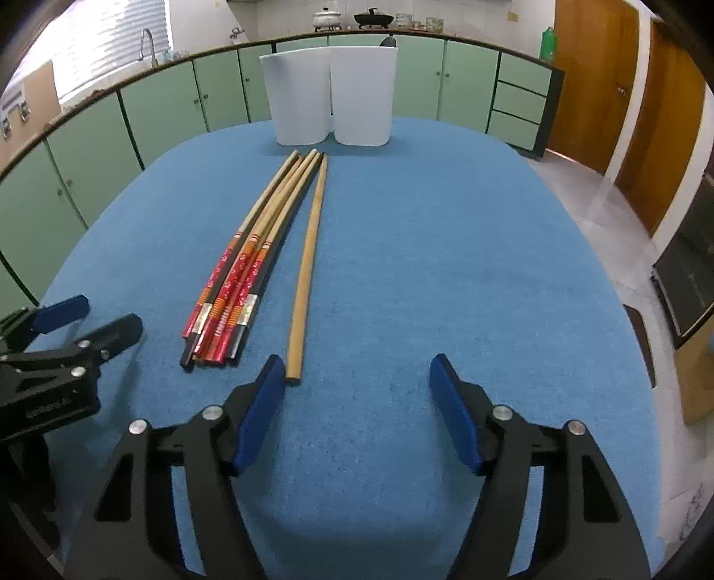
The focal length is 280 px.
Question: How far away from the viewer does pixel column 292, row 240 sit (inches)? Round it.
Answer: 7 inches or so.

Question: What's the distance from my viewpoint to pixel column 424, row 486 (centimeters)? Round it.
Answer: Somewhere near 9 centimeters.

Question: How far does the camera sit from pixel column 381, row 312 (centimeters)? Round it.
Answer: Maybe 15 centimeters.

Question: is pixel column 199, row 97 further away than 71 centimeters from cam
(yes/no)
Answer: Yes.

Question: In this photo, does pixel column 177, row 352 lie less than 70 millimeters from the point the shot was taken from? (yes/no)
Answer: No.

